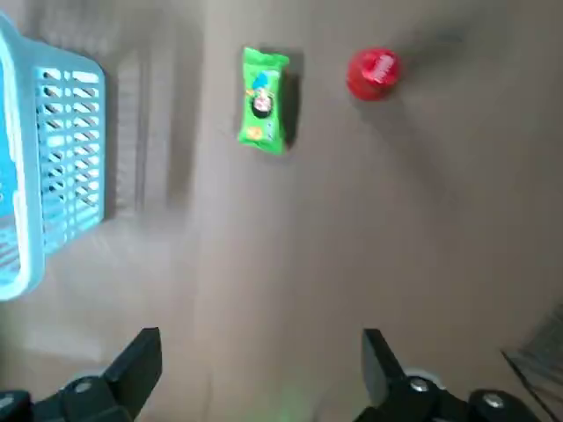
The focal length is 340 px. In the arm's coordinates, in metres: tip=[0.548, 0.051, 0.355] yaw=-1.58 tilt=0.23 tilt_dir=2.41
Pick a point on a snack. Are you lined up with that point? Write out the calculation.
Snack: pixel (264, 112)
Going straight down, the gripper lands at: (315, 181)
Gap right in the image: about -0.065 m
Gap up in the image: about 0.095 m
Image right, in the arm's axes = (cos(yaw), sin(yaw)) = (cos(-1.58), sin(-1.58)) = (-0.009, -1.000)
Image up, in the arm's axes = (-sin(yaw), cos(yaw)) = (1.000, -0.009)
Move = gap right * image right + gap up * image up = -0.065 * (-0.009, -1.000) + 0.095 * (1.000, -0.009) = (0.096, 0.064) m
Goal = tip + move = (0.548, 0.051) + (0.096, 0.064) = (0.644, 0.115) m
Length of the move = sqrt(0.096^2 + 0.064^2) = 0.115 m
Lined up (within 0.02 m)? 0.115 >= 0.02, so no
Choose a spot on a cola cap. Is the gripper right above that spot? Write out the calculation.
Cola cap: pixel (373, 73)
Going straight down, the gripper lands at: (315, 181)
Gap right in the image: about 0.056 m
Gap up in the image: about 0.126 m
Image right, in the arm's axes = (cos(yaw), sin(yaw)) = (cos(-1.58), sin(-1.58)) = (-0.009, -1.000)
Image up, in the arm's axes = (-sin(yaw), cos(yaw)) = (1.000, -0.009)
Move = gap right * image right + gap up * image up = 0.056 * (-0.009, -1.000) + 0.126 * (1.000, -0.009) = (0.125, -0.057) m
Goal = tip + move = (0.548, 0.051) + (0.125, -0.057) = (0.673, -0.006) m
Length of the move = sqrt(0.125^2 + (-0.057)^2) = 0.137 m
Lined up (within 0.02 m)? 0.137 >= 0.02, so no
